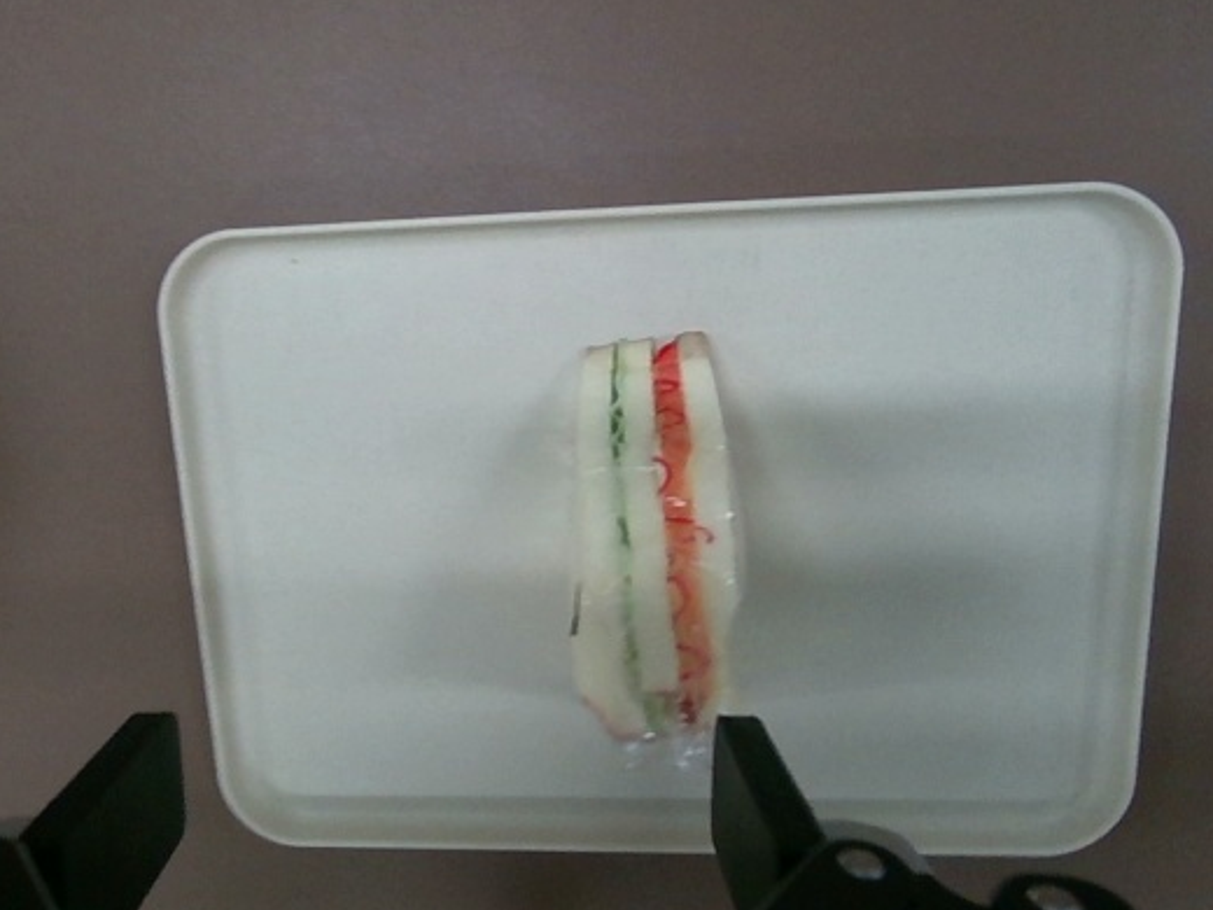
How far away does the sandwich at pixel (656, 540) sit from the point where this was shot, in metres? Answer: 0.292 metres.
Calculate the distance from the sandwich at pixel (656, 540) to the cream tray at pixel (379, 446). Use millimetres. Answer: 130 millimetres.
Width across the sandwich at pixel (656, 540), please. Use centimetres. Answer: 5.4 centimetres.
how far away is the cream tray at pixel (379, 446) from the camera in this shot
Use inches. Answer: 14.5 inches.
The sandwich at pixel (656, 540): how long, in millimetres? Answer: 144 millimetres.
